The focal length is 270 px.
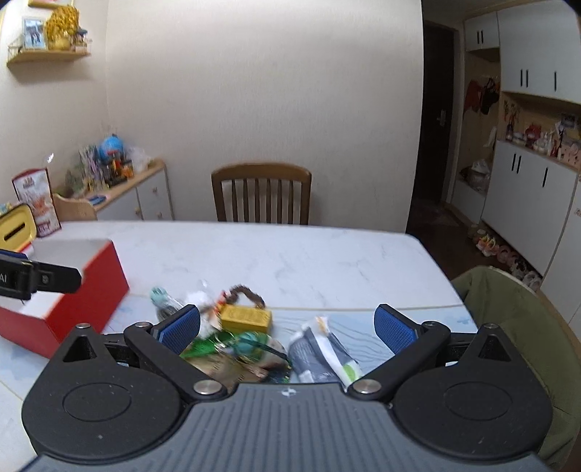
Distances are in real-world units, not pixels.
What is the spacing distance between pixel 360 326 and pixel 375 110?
3.525 ft

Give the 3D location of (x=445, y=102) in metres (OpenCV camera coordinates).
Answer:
(1.722, -1.530, 2.329)

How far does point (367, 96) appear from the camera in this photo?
3.553 ft

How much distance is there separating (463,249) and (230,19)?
7.720 ft

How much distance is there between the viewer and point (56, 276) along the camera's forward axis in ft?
0.44

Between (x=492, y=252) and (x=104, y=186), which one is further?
(x=492, y=252)

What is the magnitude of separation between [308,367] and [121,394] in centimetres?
28.7

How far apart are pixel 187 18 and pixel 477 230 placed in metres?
2.71

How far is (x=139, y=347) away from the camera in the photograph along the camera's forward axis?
0.227 feet

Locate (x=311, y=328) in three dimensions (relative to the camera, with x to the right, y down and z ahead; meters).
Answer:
(0.028, 0.102, 0.315)

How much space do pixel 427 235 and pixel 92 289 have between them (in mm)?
2465

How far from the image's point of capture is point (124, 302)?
0.42m

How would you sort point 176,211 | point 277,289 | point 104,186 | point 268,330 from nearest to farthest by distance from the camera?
point 268,330
point 277,289
point 104,186
point 176,211

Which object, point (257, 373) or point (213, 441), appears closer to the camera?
point (213, 441)

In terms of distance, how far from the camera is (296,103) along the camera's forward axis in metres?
1.12

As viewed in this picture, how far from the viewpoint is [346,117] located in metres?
1.14

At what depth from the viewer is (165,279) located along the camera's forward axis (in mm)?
491

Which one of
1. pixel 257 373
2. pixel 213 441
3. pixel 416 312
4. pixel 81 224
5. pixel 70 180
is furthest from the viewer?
pixel 70 180

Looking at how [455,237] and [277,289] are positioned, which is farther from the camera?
[455,237]

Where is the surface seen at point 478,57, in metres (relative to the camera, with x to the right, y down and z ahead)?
(2.040, -1.980, 1.853)

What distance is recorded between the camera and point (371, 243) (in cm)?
61.0

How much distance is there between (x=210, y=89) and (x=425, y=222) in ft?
7.38

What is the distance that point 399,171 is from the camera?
4.089ft
